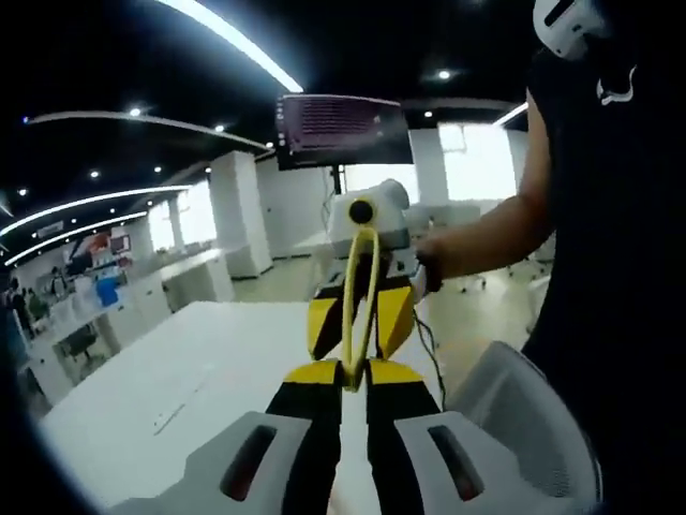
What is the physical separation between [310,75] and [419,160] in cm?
278.6

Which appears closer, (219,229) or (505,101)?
(505,101)

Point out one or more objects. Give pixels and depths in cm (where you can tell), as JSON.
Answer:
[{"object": "grey chair", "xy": [525, 418]}, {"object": "white table", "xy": [193, 365], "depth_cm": 52.0}, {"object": "dark screen", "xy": [341, 131], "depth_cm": 80.3}]

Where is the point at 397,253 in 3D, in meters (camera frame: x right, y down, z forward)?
(0.042, -0.007, 0.205)

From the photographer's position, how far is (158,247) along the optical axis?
4074 mm

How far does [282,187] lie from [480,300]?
4.442m

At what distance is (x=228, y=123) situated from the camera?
271.0 cm

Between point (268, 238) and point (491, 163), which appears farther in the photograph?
point (268, 238)

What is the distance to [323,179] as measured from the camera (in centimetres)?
450.3

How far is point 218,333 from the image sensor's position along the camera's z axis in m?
0.717

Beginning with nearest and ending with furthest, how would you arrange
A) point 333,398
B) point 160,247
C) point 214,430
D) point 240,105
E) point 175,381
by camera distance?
point 333,398, point 214,430, point 175,381, point 240,105, point 160,247

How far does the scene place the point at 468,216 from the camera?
13.080 feet

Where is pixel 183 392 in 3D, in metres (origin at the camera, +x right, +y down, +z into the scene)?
(-0.441, 0.343, 0.401)

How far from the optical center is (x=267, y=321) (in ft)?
2.585

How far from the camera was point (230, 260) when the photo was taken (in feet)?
13.185

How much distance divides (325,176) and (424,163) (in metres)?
2.065

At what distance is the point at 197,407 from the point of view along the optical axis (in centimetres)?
36.1

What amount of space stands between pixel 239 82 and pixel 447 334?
11.512 feet
